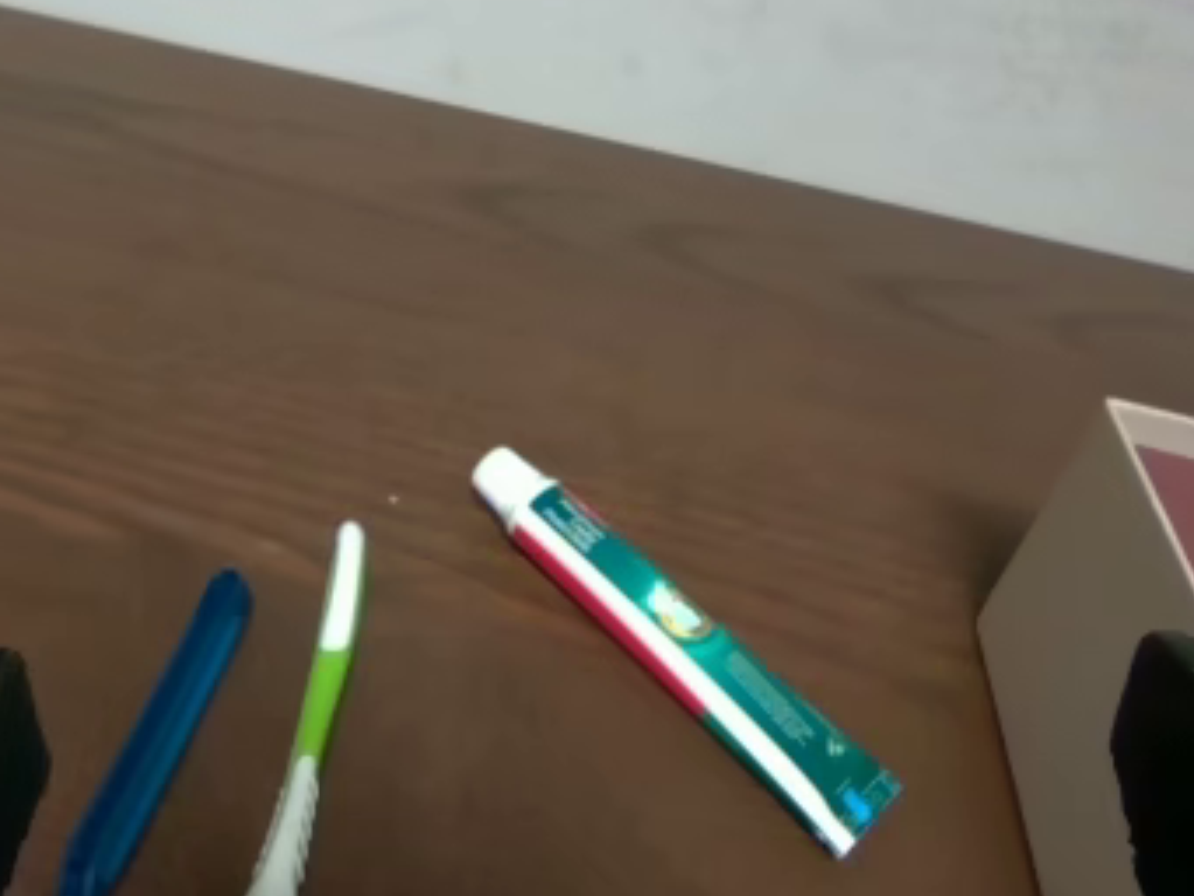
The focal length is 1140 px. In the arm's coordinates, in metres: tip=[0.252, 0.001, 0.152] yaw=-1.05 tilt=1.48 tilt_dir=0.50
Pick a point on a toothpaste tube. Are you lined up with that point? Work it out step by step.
Toothpaste tube: pixel (817, 771)
Going straight down, the gripper lands: below the image
Gap right in the image ≈ 0.104 m
Gap up in the image ≈ 0.118 m
Image right, in the arm's axes = (cos(yaw), sin(yaw)) = (cos(-1.05), sin(-1.05)) = (0.498, -0.867)
Image up, in the arm's axes = (-sin(yaw), cos(yaw)) = (0.867, 0.498)
Move = gap right × image right + gap up × image up = 0.104 × (0.498, -0.867) + 0.118 × (0.867, 0.498) = (0.154, -0.031) m
New position = tip + move = (0.252, 0.001) + (0.154, -0.031) = (0.406, -0.030) m
Length of the move = √(0.154² + (-0.031)²) = 0.157 m
Lined up (within 0.02 m)? 0.157 ≥ 0.02, so no
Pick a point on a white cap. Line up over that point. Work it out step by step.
White cap: pixel (509, 481)
Going straight down, the gripper lands: below the image
Gap right in the image ≈ 0.019 m
Gap up in the image ≈ 0.199 m
Image right, in the arm's axes = (cos(yaw), sin(yaw)) = (cos(-1.05), sin(-1.05)) = (0.498, -0.867)
Image up, in the arm's axes = (-sin(yaw), cos(yaw)) = (0.867, 0.498)
Move = gap right × image right + gap up × image up = 0.019 × (0.498, -0.867) + 0.199 × (0.867, 0.498) = (0.182, 0.083) m
New position = tip + move = (0.252, 0.001) + (0.182, 0.083) = (0.434, 0.084) m
Length of the move = √(0.182² + 0.083²) = 0.200 m
Lined up before moving (within 0.02 m)? 0.200 ≥ 0.02, so no
